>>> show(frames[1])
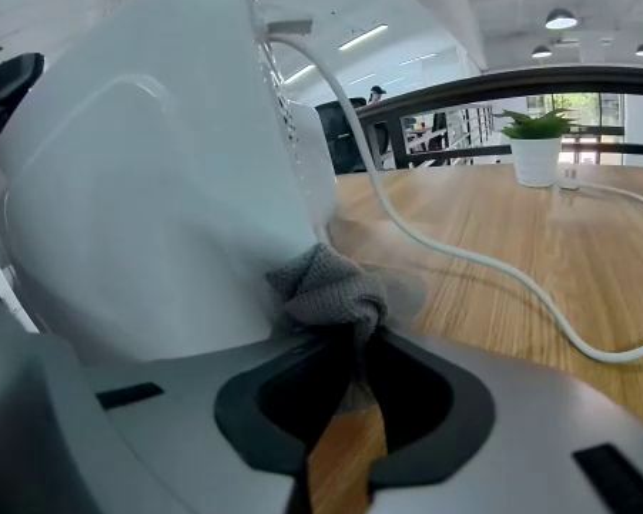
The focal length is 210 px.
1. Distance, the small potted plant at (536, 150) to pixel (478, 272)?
11.5 inches.
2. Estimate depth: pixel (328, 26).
123.1 inches.
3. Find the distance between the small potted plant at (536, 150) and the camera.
9.1 inches.
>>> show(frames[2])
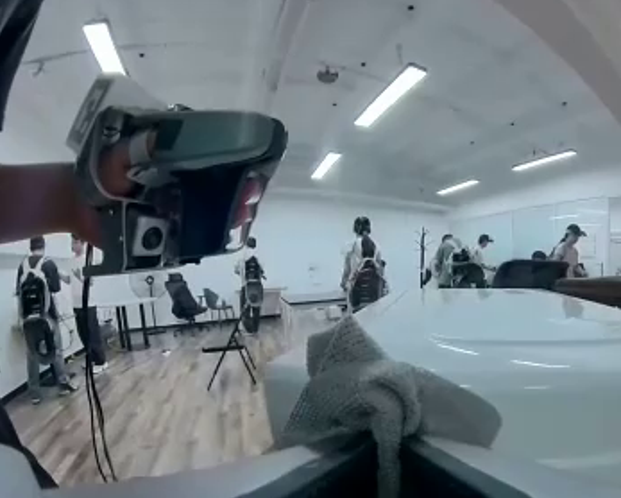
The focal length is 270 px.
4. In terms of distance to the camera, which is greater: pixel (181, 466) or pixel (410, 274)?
Pixel (410, 274).
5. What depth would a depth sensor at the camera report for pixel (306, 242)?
229.1 inches.
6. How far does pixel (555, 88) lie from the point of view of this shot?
102.6 inches.
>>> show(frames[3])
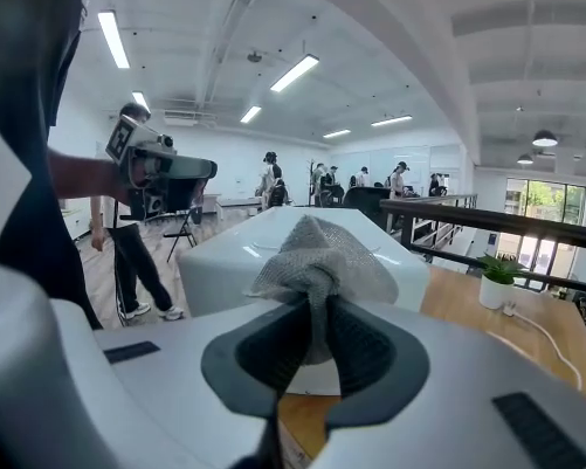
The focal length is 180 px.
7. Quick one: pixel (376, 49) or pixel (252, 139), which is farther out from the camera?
Pixel (252, 139).
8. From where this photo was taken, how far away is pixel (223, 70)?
111.7 inches.
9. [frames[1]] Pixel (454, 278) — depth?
8.0 inches.
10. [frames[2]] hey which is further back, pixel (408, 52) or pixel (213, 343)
Pixel (213, 343).
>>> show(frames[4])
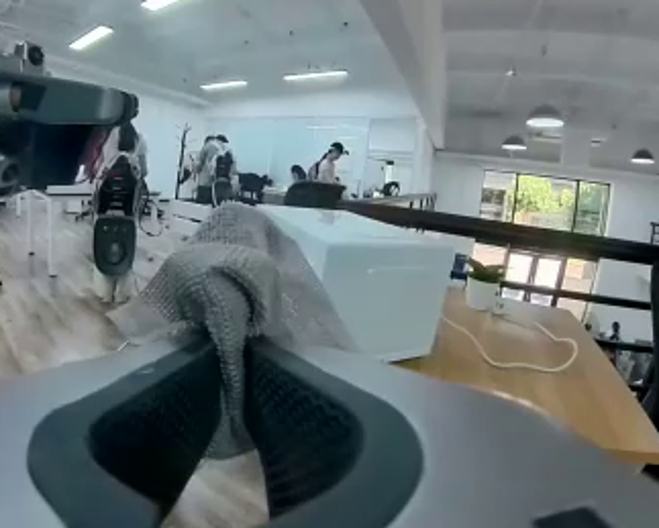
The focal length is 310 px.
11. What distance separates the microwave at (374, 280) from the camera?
22.2 inches.
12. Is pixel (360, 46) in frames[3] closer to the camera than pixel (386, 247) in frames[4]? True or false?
False.
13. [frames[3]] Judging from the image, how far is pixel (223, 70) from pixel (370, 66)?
124.5 inches.
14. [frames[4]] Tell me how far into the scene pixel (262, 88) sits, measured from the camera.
211.2 inches.
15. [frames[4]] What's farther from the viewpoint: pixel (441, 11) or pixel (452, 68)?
Pixel (452, 68).
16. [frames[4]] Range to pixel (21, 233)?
101.8 inches.
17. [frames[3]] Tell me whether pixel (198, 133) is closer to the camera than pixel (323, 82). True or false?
False.
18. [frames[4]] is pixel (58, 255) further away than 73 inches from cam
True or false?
True.
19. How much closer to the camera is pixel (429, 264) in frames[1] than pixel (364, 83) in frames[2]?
129.6 inches.
